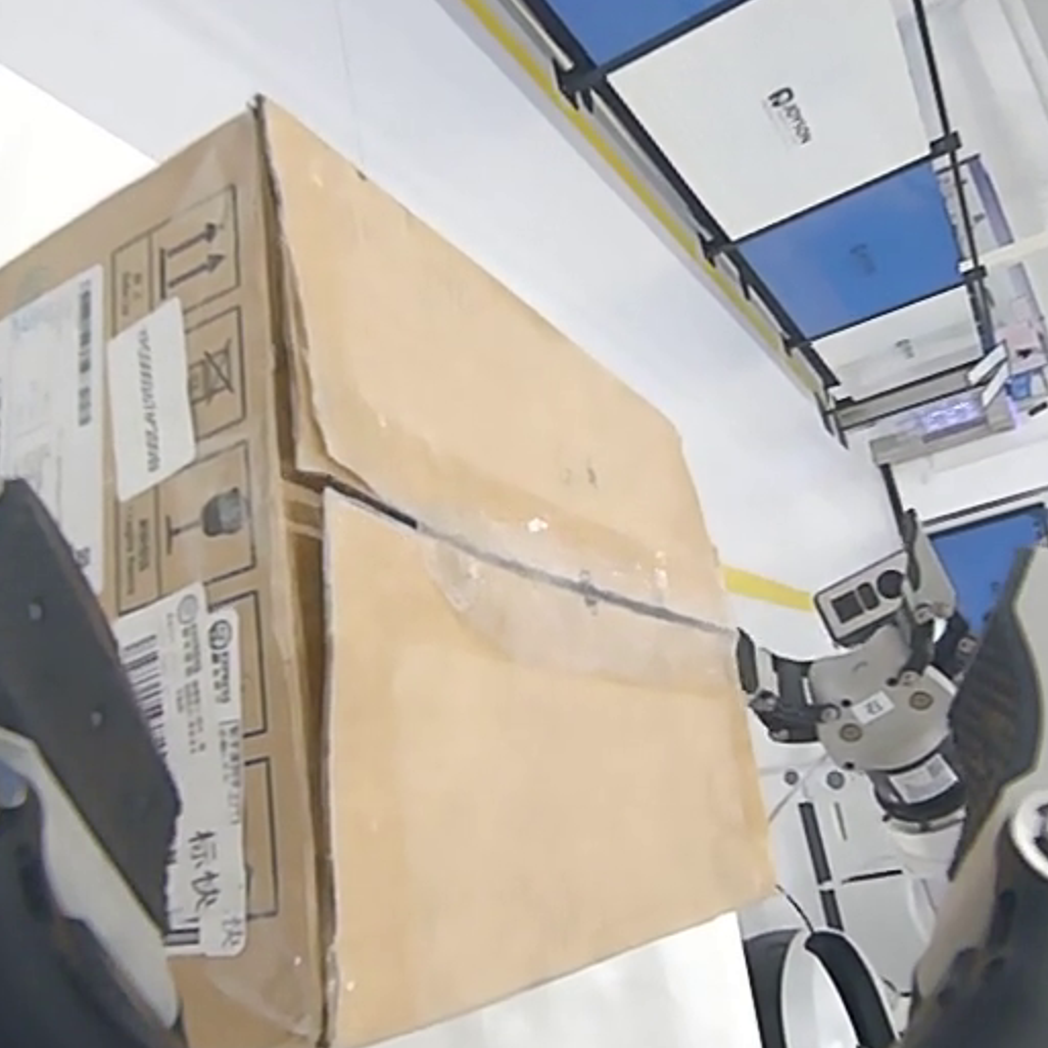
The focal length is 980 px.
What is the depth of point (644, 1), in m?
2.89
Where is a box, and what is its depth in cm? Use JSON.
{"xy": [397, 558], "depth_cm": 25.6}
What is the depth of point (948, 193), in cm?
401.8
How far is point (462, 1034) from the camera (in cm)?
47.9
